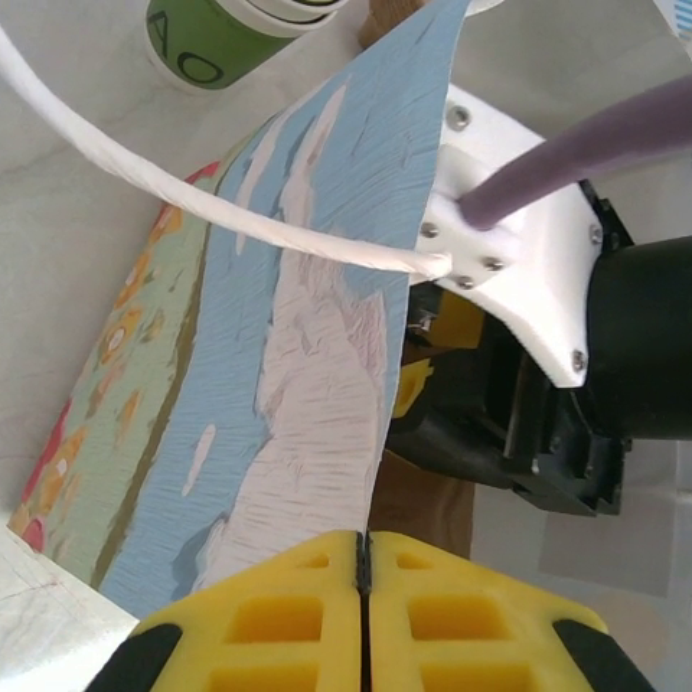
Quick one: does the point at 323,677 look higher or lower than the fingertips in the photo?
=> lower
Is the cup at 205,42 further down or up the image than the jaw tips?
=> up
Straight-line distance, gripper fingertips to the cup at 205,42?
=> approx 31.1 centimetres
